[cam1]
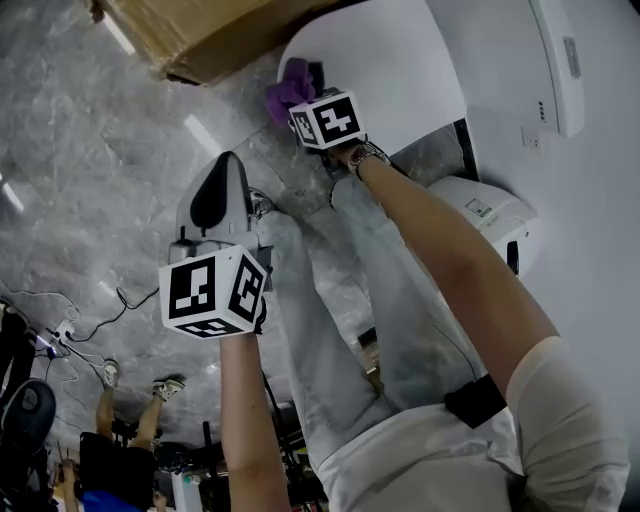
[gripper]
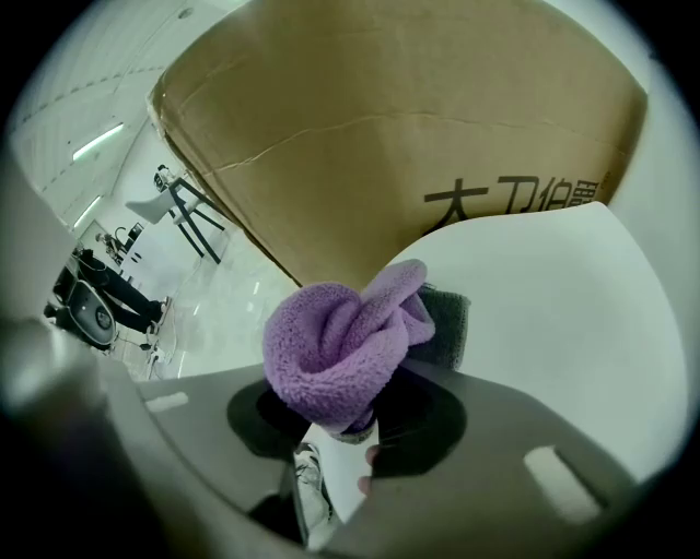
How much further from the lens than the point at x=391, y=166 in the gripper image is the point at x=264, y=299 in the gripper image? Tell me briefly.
by 611 mm
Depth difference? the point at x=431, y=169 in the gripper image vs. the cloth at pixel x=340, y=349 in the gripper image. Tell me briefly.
54 mm, approximately.
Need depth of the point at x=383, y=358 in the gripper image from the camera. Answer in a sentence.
That's 69 mm.
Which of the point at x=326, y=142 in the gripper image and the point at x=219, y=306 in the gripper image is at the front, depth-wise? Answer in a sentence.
Pretty sure it's the point at x=326, y=142 in the gripper image.
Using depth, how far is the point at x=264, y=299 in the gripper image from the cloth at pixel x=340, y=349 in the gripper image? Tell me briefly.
Close to 786 mm.
